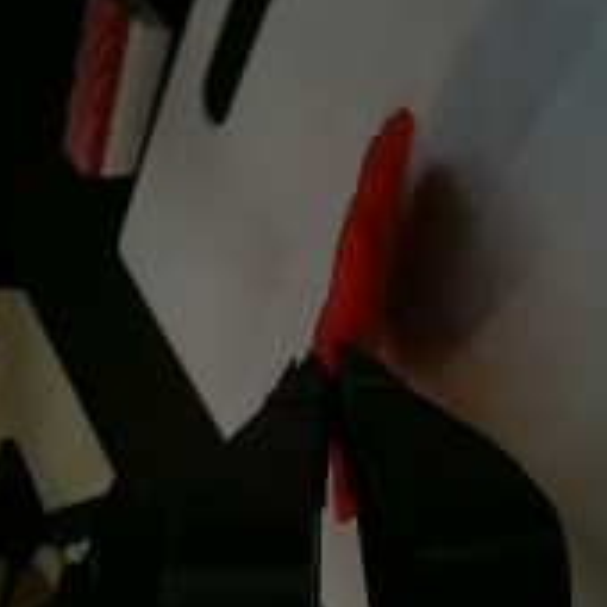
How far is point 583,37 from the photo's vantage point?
0.573ft

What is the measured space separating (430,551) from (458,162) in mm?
153

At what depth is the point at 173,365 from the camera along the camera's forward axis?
33.7cm

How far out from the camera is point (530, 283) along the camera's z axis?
0.192 metres

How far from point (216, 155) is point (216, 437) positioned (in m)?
0.117

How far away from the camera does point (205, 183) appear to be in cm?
29.8

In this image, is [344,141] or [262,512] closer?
[262,512]

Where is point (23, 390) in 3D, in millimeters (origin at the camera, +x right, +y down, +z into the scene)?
(-1119, 262, 2217)

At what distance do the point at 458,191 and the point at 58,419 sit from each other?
208.1cm

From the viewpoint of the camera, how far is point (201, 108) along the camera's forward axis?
29.4 cm

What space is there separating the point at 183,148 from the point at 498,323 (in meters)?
0.185

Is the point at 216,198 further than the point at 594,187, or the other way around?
the point at 216,198

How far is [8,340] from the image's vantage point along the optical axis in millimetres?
2266

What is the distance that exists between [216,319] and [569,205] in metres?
0.183

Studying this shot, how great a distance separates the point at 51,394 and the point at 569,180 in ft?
7.011

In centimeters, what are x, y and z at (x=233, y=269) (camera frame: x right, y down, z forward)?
(-3.6, -1.3, 29.0)

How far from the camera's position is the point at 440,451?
3.52 inches

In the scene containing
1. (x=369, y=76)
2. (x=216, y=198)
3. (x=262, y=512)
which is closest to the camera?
(x=262, y=512)

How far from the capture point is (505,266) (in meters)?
0.197

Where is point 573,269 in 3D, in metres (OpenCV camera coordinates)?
(0.088, -0.008, 0.183)

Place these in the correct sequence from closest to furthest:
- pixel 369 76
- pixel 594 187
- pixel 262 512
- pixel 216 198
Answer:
pixel 262 512 → pixel 594 187 → pixel 369 76 → pixel 216 198

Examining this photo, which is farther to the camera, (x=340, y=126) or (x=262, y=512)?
(x=340, y=126)

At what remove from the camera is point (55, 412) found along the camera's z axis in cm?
203.9
